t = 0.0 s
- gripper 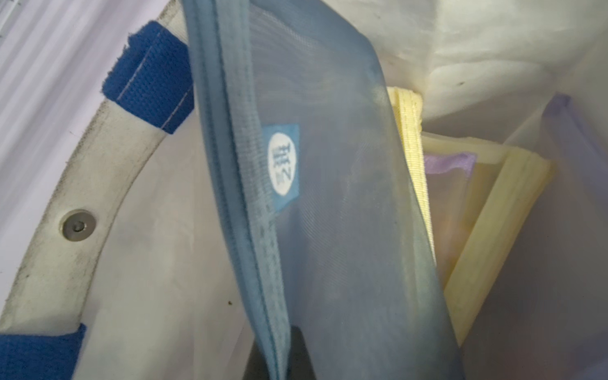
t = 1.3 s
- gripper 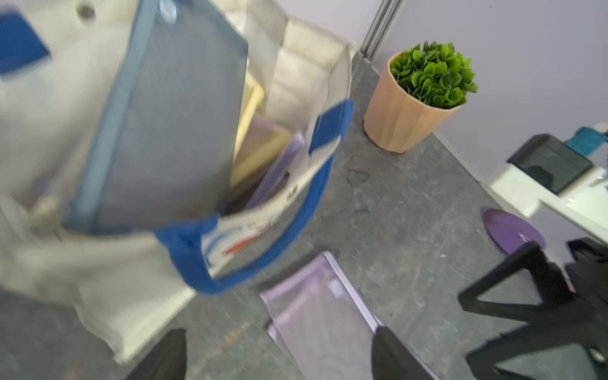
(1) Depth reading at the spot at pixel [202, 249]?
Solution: 15.0 centimeters
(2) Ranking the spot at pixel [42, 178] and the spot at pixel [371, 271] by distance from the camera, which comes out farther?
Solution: the spot at pixel [371, 271]
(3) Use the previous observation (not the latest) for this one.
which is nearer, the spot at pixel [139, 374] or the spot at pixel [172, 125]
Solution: the spot at pixel [172, 125]
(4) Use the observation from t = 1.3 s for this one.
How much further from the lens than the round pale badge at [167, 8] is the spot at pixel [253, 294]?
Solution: 13.5 centimeters
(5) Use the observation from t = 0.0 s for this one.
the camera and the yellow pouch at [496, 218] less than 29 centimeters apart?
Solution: yes
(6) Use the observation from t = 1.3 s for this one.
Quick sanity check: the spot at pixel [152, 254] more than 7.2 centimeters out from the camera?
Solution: yes
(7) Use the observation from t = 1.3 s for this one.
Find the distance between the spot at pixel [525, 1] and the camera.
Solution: 49.1 centimeters
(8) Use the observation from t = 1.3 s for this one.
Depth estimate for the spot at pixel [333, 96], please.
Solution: 24.7 centimeters
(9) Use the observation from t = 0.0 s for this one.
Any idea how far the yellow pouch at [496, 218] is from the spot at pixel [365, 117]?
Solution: 7.0 centimeters
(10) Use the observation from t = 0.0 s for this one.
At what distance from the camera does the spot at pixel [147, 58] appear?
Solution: 10.7 centimeters
